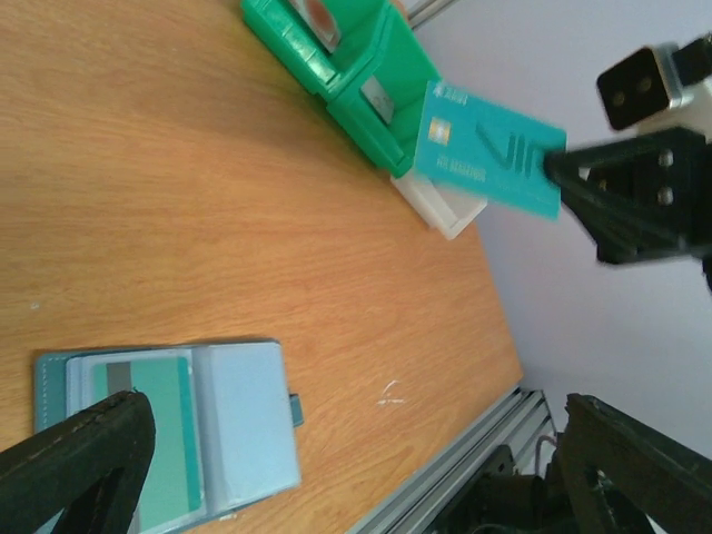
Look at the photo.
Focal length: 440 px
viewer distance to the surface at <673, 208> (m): 0.225
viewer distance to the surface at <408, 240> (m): 0.545
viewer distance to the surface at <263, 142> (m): 0.390
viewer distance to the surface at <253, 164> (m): 0.373
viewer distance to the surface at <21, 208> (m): 0.228
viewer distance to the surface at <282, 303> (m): 0.350
